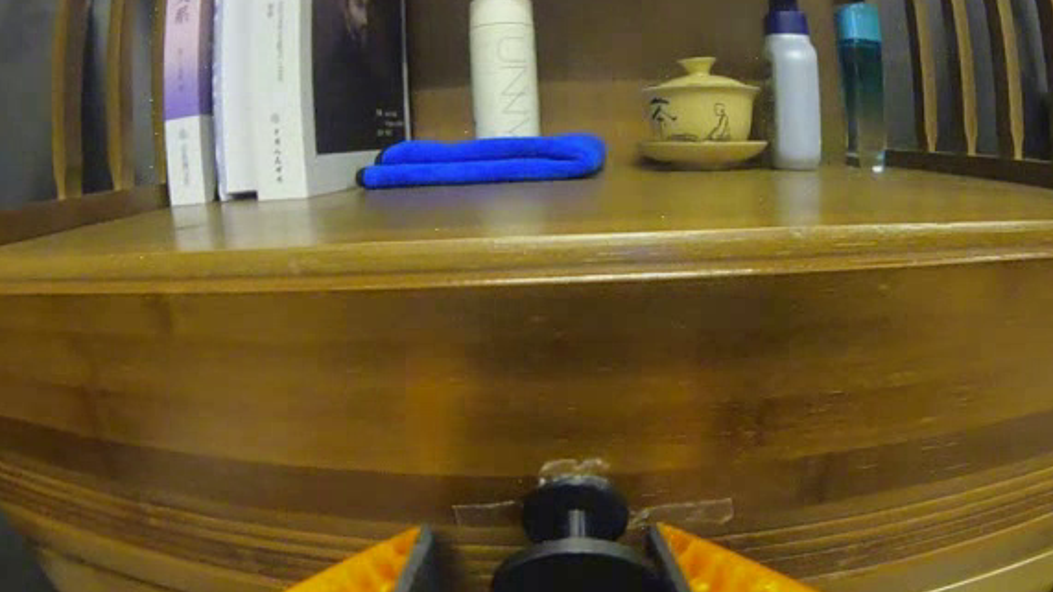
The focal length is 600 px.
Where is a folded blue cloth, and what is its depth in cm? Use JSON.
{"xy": [484, 161], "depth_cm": 33.2}
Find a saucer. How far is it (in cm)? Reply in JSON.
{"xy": [705, 155], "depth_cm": 35.7}
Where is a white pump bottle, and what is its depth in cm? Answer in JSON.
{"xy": [502, 41], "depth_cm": 35.9}
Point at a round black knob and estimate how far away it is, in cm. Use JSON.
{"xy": [572, 578], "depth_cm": 10.8}
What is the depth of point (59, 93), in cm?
23.2
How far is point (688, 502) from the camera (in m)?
0.139
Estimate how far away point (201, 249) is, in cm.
15.2
